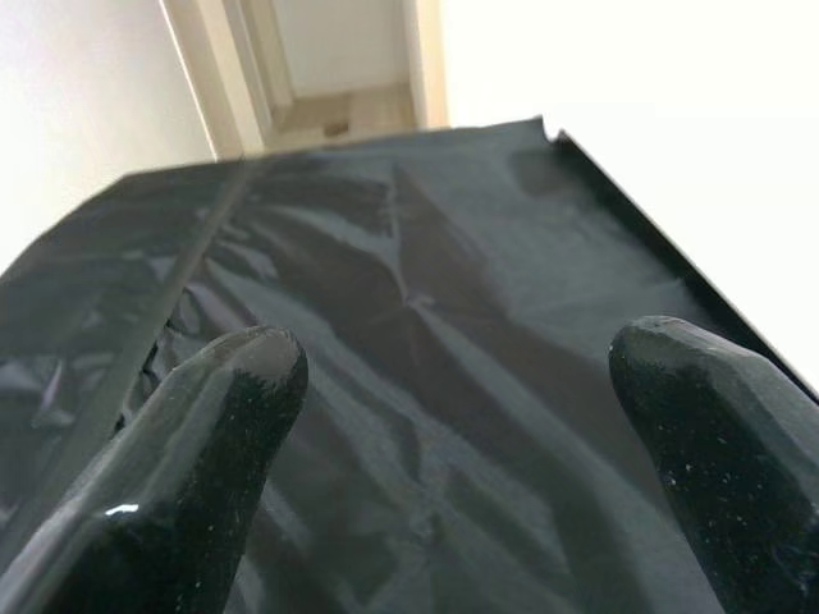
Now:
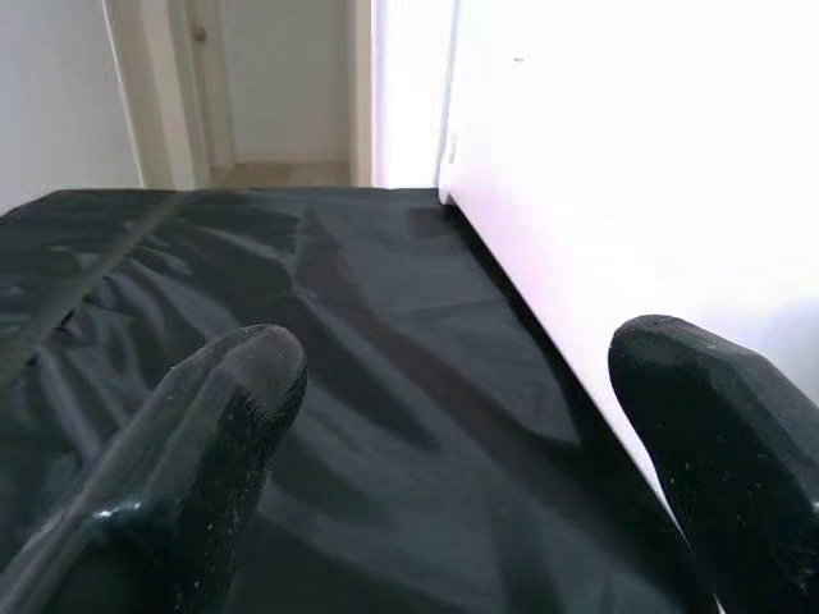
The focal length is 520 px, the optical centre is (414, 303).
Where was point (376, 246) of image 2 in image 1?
[486, 212]
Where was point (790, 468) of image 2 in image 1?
on the gripper
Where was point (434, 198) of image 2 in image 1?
[539, 133]
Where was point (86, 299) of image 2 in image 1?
[168, 325]
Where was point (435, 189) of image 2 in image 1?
[538, 121]
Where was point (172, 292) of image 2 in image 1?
[260, 305]
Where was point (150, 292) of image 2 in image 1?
[236, 307]
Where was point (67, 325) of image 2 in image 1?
[152, 367]
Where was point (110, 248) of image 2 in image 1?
[185, 249]
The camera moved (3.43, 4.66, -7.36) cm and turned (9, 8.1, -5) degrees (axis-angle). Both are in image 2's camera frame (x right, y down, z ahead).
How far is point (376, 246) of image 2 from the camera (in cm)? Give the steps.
In image 1: (486, 212)
Lens distortion: small
Without the rotation = (486, 212) rotated by (-9, -8.1, 5) degrees = (415, 298)
Disparity in y = 298 - 246 = 52 px
Pixels from centre = 298 - 303 = -5 px
Depth = (focal length * move down - pixels from centre * move ahead) / disparity = (520 * 4.66 - (-5) * (-7.36)) / 52 = (2423.2 - 36.8) / 52 = 2386.4 / 52 = 45.9 cm
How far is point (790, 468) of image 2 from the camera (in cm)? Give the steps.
In image 1: it moves with the camera, so can't triangulate
Estimated depth: about 5.8 cm
